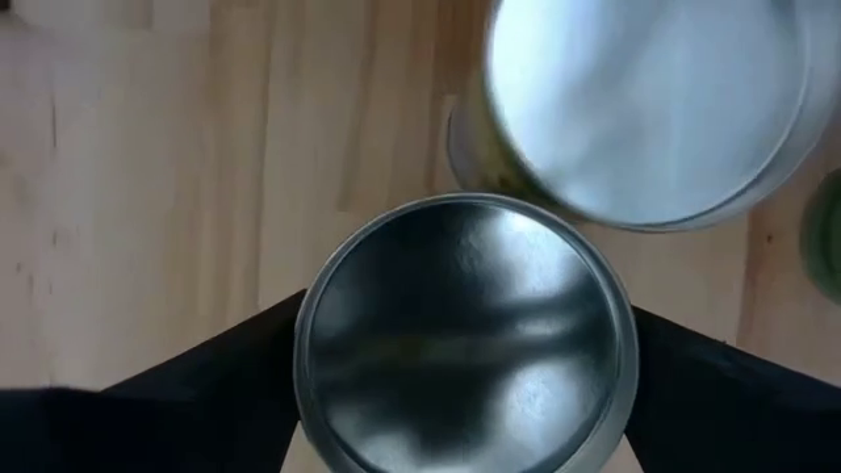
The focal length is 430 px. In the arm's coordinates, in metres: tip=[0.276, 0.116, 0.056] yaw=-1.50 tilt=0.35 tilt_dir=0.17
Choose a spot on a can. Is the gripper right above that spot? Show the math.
Can: at (468, 334)
Going straight down, the gripper lands at: (462, 314)
Offset right in the picture ≈ 0.000 m
Offset up in the picture ≈ 0.000 m
Picture right, in the arm's axes = (cos(yaw), sin(yaw)) = (cos(-1.50), sin(-1.50)) = (0.071, -0.997)
Picture up, in the arm's axes = (-sin(yaw), cos(yaw)) = (0.997, 0.071)
Move = offset right · picture right + offset up · picture up = 0.000 · (0.071, -0.997) + 0.000 · (0.997, 0.071) = (0.000, 0.000) m
New position = tip + move = (0.276, 0.116) + (0.000, 0.000) = (0.276, 0.116) m
Distance to move = √(0.000² + 0.000²) = 0.000 m
Lined up (within 0.02 m)? 0.000 < 0.02, so yes
